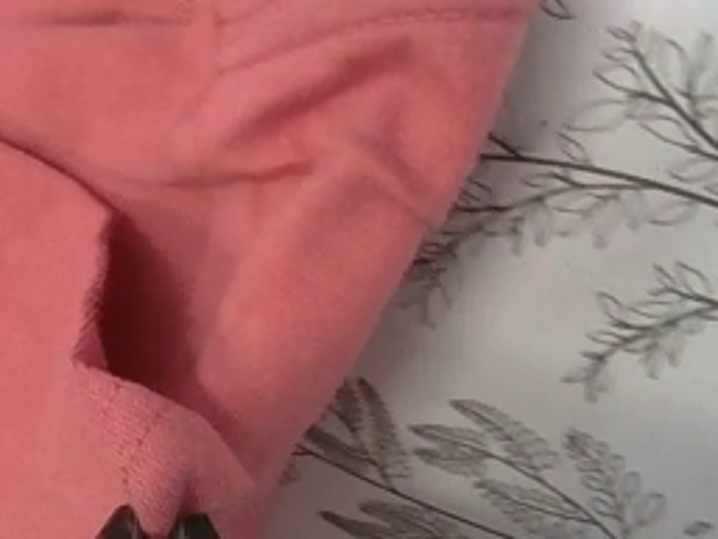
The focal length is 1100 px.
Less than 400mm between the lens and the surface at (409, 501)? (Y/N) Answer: Y
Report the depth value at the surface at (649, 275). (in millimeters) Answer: 164
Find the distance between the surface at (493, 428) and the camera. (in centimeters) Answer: 17.2
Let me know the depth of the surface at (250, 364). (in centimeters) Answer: 16.2
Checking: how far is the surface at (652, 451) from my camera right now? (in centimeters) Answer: 16.2
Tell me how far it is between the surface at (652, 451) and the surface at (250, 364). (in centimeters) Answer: 5.8
